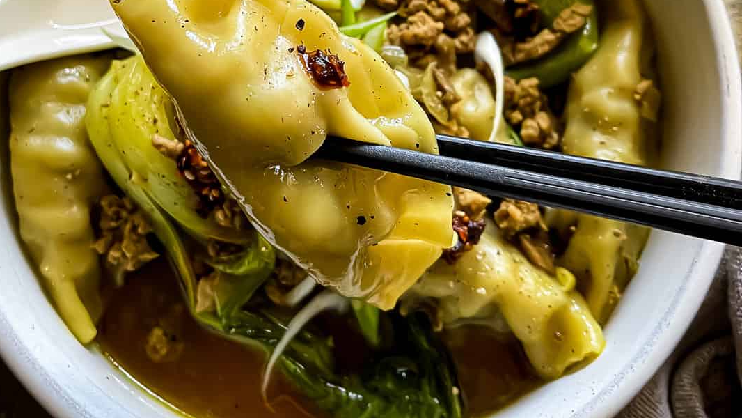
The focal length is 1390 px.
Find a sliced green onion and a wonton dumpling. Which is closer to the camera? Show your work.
Sliced green onion: pixel (497, 70), depth ≈ 33.5 cm
Wonton dumpling: pixel (280, 108), depth ≈ 25.3 cm
Depths: 25.3 < 33.5
Closer to the camera: wonton dumpling
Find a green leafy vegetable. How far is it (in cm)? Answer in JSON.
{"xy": [311, 361], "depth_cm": 31.8}
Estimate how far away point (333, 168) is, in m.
0.265
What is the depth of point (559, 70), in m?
0.344
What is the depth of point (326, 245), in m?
0.262
